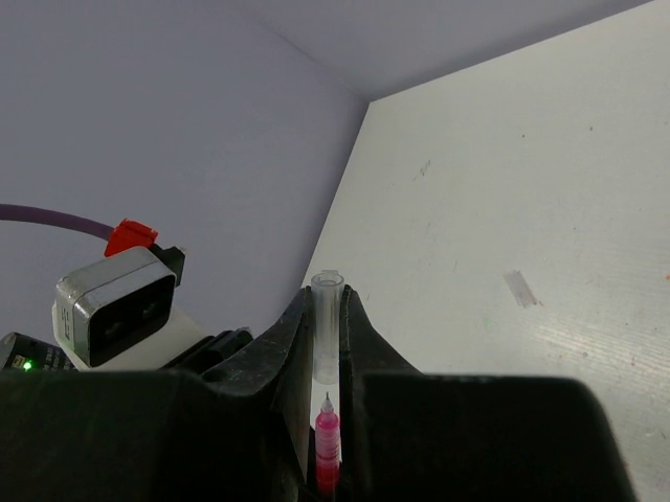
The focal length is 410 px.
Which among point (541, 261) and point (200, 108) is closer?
point (541, 261)

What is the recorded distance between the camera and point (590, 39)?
472mm

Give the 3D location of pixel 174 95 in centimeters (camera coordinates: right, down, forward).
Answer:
(-28.7, -26.0, 69.4)

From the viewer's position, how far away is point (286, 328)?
0.105 m

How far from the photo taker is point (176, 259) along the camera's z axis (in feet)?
0.641

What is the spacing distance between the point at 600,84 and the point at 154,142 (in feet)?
2.107

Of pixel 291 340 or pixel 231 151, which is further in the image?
pixel 231 151

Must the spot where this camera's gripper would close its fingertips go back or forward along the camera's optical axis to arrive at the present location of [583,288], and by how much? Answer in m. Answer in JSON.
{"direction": "forward", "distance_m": 0.231}

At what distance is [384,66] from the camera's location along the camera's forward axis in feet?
2.454

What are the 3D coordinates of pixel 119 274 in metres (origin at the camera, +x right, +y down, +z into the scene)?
(-0.095, 0.011, 0.174)

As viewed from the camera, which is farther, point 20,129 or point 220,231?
point 220,231

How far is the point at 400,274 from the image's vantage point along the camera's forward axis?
0.596m

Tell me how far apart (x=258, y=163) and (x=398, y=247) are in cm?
33.2

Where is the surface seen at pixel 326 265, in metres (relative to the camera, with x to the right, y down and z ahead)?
(-0.032, 0.030, 0.771)

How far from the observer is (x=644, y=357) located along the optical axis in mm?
324

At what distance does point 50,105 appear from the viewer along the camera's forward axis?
0.606 meters

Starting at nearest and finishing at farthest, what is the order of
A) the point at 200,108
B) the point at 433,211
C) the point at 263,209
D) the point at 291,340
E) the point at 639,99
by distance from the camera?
the point at 291,340
the point at 639,99
the point at 433,211
the point at 200,108
the point at 263,209

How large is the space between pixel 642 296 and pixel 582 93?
24.4 centimetres

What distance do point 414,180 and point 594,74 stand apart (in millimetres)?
273

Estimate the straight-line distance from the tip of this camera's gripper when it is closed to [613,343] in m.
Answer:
0.311

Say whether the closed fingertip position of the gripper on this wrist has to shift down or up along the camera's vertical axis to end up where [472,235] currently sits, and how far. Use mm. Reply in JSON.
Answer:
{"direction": "up", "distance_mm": 35}

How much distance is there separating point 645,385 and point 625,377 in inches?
0.57

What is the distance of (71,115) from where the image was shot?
62.1cm

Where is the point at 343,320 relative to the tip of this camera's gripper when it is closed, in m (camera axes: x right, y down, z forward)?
(0.005, 0.001, -0.037)

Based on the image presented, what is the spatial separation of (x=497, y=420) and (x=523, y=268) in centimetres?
44.4

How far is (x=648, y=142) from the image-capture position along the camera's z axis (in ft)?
1.243

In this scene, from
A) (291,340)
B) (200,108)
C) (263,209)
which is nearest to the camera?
(291,340)
